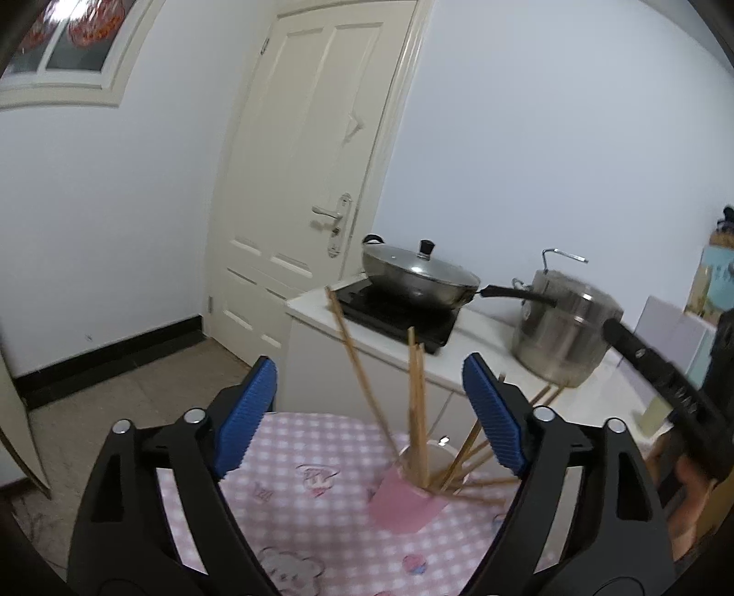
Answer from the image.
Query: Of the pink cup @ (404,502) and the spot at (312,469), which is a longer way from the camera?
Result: The spot at (312,469).
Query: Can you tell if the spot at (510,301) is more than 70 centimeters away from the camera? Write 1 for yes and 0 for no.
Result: 1
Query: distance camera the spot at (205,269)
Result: Approx. 148.7 centimeters.
